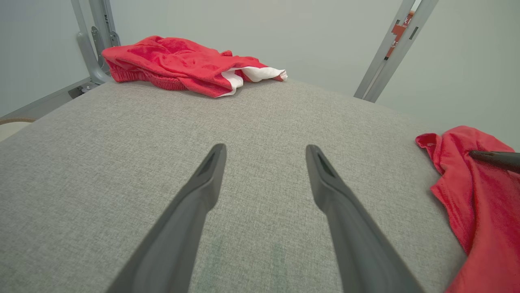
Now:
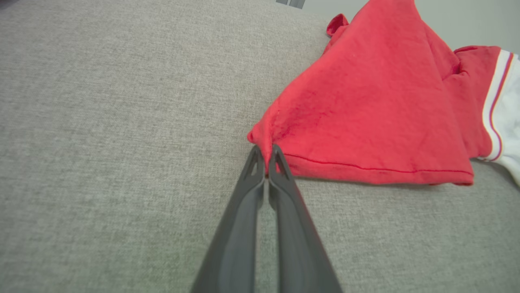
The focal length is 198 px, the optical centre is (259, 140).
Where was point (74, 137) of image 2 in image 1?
[293, 168]
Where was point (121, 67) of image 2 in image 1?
[303, 137]
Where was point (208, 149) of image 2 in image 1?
[357, 188]
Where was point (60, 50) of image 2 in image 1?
[272, 123]
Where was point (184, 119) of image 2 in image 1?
[341, 169]
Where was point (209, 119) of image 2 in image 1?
[354, 172]
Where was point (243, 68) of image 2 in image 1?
[365, 146]
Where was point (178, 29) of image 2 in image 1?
[323, 118]
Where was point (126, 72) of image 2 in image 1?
[307, 140]
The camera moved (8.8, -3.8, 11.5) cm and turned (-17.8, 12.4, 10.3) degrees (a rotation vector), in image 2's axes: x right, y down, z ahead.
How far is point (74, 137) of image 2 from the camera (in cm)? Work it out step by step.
In image 1: (293, 168)
Lens distortion: too large to triangulate
Estimated depth ≈ 10.2 cm
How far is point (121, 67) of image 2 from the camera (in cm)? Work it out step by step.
In image 1: (303, 137)
Lens distortion: small
With the camera's turn undone = (303, 137) rotated by (17.8, -12.4, -10.3) degrees = (254, 70)
Shift in x = 254 - 121 = 133 px
Pixels from centre = 254 - 259 = -5 px
Depth = (focal length · move right - pixels from centre · move ahead) / shift = (198 · 8.8 - (-5) · 11.5) / 133 = (1742.4 - (-57.5)) / 133 = 1799.9 / 133 = 13.5 cm
